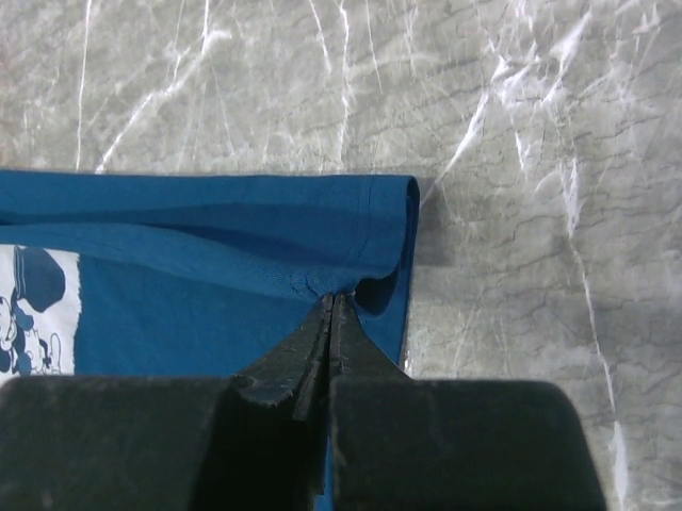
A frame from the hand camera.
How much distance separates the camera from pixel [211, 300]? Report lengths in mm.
262 mm.
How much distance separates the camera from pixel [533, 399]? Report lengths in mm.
33 mm.
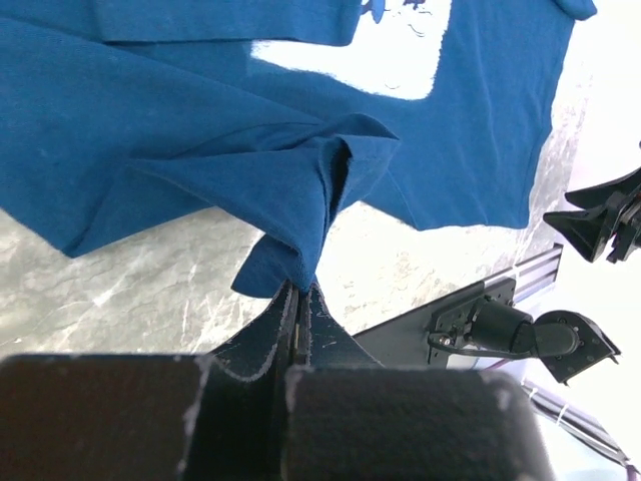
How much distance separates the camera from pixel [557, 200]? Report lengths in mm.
617 mm.
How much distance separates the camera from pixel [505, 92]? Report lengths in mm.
420 mm.
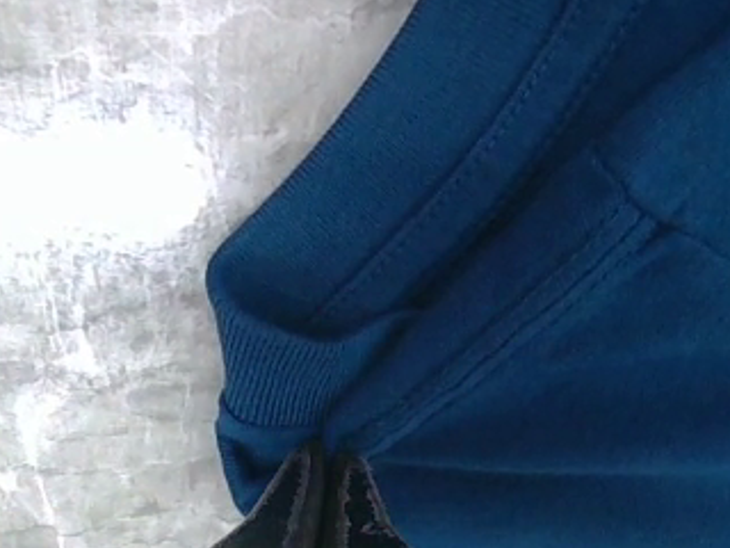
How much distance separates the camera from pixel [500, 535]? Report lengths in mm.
150 mm.
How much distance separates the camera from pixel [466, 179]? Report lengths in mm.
131 mm.
